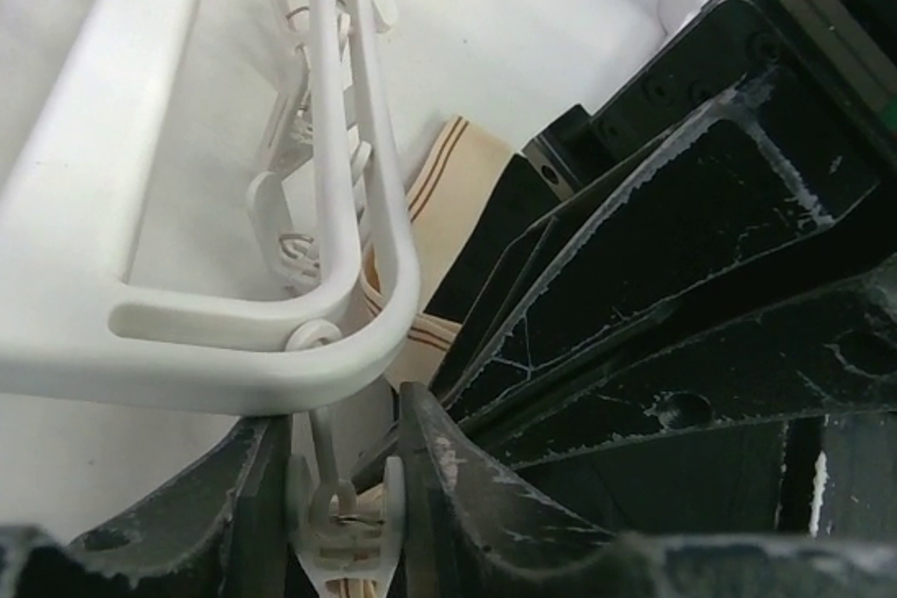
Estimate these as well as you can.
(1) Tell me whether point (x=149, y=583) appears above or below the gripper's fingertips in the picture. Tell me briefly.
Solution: Point (x=149, y=583) appears below the gripper's fingertips in the picture.
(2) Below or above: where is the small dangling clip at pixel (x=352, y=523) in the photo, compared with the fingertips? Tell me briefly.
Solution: In the photo, the small dangling clip at pixel (x=352, y=523) is below the fingertips.
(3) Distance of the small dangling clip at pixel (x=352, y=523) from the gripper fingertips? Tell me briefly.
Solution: 2.6cm in a straight line.
